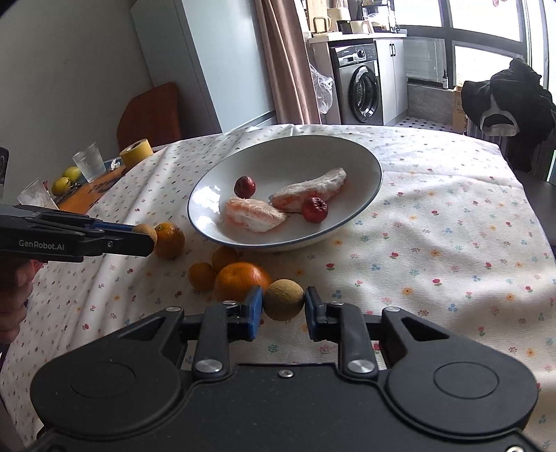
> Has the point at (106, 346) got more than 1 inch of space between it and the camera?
yes
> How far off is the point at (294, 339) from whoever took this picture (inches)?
6.7 inches
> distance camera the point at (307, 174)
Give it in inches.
12.5 inches
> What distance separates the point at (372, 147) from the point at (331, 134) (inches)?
3.5 inches
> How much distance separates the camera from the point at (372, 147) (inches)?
14.3 inches
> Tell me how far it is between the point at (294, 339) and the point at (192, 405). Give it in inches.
5.4 inches
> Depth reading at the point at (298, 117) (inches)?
47.6 inches
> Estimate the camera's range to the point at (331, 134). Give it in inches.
16.6 inches
